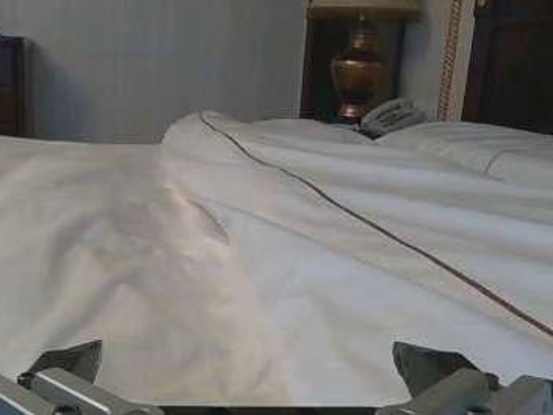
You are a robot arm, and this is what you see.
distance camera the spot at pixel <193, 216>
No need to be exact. Close to 0.9 m.
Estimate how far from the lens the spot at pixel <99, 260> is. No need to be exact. About 0.6 m from the camera.
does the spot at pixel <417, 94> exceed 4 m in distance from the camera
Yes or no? no
